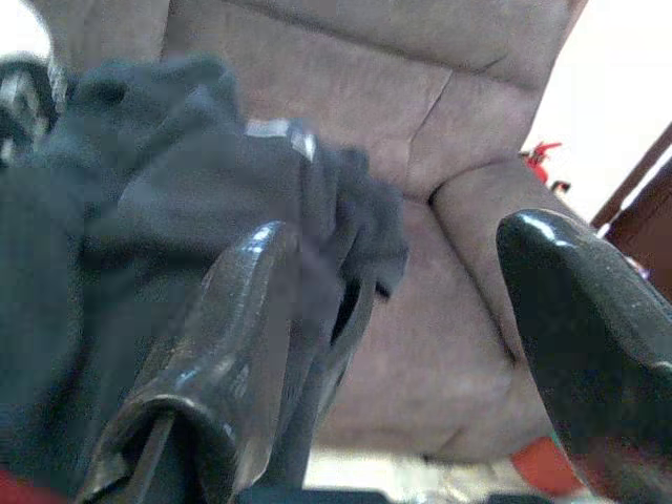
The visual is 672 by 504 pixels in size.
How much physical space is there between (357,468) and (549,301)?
964mm

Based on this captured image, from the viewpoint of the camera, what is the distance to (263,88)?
0.893 m

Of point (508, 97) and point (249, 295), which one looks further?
point (508, 97)

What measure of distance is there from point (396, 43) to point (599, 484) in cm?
99.6

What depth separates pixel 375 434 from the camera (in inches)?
31.57

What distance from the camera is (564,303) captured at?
0.075 meters

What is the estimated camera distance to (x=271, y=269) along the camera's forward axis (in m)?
0.074

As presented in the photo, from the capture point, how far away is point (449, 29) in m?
0.934

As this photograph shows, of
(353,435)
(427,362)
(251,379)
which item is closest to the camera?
(251,379)

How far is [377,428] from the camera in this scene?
771 mm

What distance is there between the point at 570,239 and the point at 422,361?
2.106 feet

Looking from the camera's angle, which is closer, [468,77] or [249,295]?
[249,295]

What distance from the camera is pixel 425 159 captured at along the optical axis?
995mm

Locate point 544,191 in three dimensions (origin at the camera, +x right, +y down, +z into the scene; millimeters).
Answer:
(462, -122, 954)

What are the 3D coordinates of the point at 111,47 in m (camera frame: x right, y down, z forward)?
(-0.447, -0.390, 0.834)

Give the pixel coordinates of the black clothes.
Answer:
[158,211]

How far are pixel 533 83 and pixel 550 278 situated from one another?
1.098m

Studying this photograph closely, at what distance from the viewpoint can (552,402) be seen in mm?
79
